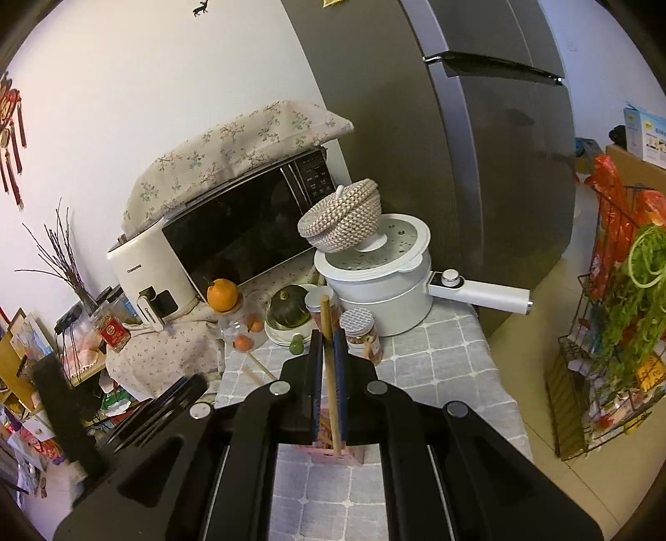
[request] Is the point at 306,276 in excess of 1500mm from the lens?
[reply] Nope.
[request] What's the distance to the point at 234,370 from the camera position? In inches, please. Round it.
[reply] Roughly 23in.
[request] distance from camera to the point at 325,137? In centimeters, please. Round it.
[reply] Roughly 54cm.
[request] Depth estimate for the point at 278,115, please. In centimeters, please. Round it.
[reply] Roughly 51cm.
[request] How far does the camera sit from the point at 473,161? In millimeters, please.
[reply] Roughly 403mm.
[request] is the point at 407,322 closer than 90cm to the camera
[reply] Yep.
